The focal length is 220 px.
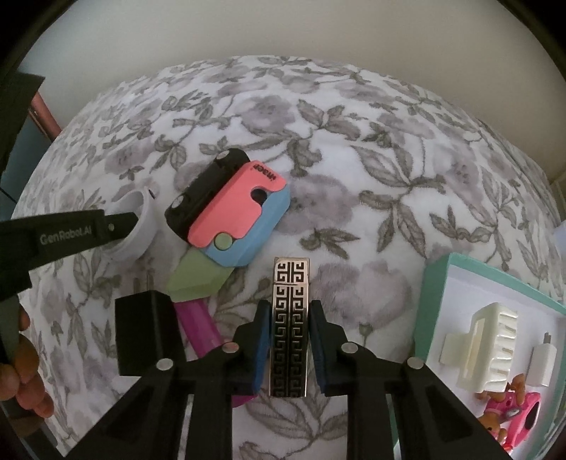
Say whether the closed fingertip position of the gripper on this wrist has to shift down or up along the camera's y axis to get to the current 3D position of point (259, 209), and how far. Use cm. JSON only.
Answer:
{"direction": "up", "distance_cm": 6.1}

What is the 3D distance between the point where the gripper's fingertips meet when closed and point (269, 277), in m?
0.024

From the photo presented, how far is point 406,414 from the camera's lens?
0.046 m

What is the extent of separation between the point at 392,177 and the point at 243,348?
0.541 ft

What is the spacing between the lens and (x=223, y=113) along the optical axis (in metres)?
0.203

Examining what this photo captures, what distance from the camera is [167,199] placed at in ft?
0.533

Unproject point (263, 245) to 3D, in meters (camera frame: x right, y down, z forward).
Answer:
(-0.016, -0.003, 0.144)

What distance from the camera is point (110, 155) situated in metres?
0.193

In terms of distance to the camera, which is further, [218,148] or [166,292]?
[218,148]

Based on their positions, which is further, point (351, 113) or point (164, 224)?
point (351, 113)

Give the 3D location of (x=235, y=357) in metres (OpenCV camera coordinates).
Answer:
(-0.019, 0.040, 0.071)

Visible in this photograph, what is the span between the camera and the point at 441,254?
13.6 cm

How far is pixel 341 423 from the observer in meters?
0.101

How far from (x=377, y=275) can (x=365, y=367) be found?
81 mm

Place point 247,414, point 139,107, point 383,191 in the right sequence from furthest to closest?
point 139,107
point 383,191
point 247,414

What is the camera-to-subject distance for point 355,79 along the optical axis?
0.754 ft

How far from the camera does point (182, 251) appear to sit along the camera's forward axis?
0.145 metres

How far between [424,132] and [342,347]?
0.801ft

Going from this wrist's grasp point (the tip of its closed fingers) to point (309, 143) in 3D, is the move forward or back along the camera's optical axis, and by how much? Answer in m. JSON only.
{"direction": "forward", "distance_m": 0.046}

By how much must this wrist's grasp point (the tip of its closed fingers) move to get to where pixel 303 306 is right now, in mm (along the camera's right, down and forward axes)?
(8, -7, -19)

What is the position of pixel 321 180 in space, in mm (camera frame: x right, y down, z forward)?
(27, -53, 160)

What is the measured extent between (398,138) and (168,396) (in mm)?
249

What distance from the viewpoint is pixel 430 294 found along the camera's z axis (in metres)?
0.111

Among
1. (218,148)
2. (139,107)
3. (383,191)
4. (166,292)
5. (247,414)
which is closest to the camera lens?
(247,414)

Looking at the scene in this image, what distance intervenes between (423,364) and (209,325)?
0.115 meters

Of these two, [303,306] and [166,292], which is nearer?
[303,306]

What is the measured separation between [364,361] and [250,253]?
89 mm
